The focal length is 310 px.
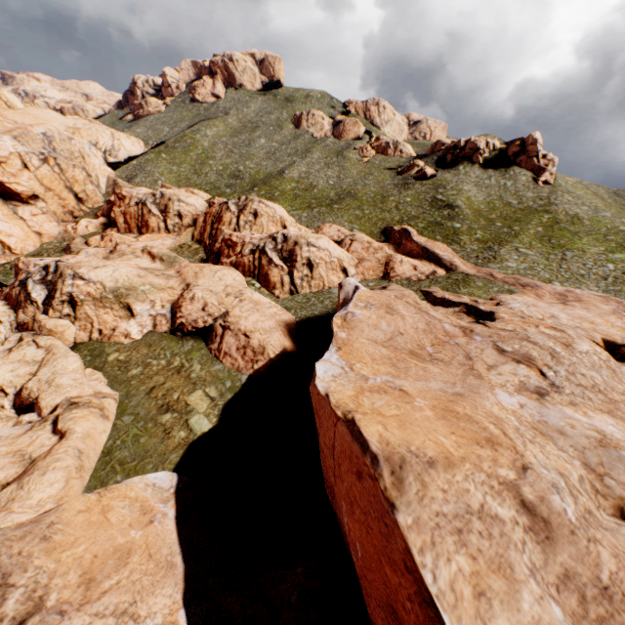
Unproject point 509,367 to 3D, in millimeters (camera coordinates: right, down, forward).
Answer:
(12348, 3462, 19609)

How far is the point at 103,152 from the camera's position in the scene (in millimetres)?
75000

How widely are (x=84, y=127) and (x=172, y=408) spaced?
264 ft

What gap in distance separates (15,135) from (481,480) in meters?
81.4

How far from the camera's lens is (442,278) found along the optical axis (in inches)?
1553

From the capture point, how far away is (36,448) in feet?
63.7

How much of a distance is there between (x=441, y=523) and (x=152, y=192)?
64.7 m

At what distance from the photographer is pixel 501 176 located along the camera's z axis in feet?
214

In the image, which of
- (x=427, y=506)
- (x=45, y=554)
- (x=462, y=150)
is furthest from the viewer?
(x=462, y=150)

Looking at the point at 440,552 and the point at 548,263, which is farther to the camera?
the point at 548,263

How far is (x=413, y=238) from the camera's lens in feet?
150

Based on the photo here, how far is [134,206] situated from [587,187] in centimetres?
9243

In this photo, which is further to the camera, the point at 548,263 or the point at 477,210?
the point at 477,210

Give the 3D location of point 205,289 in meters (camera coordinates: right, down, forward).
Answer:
(-11.90, -2.55, 34.78)

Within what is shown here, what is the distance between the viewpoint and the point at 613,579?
9922 millimetres

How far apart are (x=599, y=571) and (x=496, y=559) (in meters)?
3.76

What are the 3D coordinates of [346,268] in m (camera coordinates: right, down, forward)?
(4.52, -5.97, 41.97)

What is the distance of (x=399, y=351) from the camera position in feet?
71.2

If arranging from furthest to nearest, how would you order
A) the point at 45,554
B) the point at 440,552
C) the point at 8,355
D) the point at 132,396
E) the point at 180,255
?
the point at 180,255 > the point at 8,355 > the point at 132,396 > the point at 45,554 > the point at 440,552

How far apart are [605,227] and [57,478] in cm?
7152

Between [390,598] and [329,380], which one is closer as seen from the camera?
[390,598]

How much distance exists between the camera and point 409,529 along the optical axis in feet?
30.9

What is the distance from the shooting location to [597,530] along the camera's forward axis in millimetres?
11000
